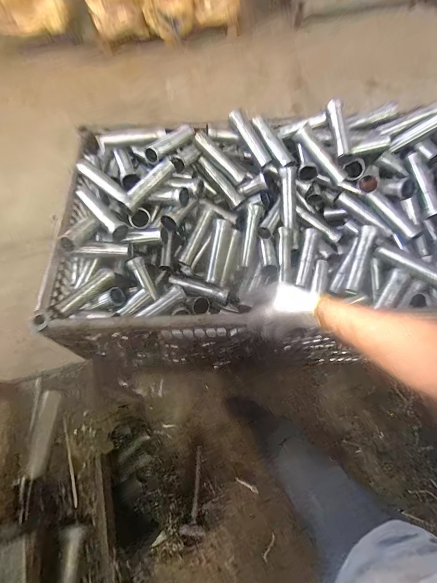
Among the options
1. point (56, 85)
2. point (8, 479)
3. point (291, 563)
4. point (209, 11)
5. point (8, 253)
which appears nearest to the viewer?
point (8, 479)

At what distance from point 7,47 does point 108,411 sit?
8.167 ft

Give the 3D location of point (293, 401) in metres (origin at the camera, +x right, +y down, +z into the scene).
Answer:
(0.290, 0.427, 1.238)

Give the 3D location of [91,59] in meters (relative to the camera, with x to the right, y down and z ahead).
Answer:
(-0.836, -1.522, 2.101)

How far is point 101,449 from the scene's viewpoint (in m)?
0.721

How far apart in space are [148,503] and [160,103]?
222.7 cm

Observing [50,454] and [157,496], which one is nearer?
[50,454]

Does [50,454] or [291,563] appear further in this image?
[291,563]

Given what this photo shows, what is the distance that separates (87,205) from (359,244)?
2.543 feet

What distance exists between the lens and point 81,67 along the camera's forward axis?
6.967 ft

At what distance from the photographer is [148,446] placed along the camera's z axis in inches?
42.91

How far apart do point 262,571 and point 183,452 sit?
44.3 centimetres

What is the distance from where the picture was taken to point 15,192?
1656 mm

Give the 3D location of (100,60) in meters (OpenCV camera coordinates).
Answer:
(-0.774, -1.521, 2.103)

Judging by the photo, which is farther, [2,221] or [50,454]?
[2,221]

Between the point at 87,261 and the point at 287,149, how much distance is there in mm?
668

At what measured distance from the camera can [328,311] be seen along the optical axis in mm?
493

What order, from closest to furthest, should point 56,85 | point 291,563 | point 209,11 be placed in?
1. point 291,563
2. point 209,11
3. point 56,85

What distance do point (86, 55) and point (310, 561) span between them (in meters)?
2.870

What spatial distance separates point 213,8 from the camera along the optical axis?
1.902 meters

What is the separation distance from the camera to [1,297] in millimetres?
1486

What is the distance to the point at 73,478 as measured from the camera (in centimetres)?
68.2

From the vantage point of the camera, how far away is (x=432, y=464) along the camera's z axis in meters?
1.105
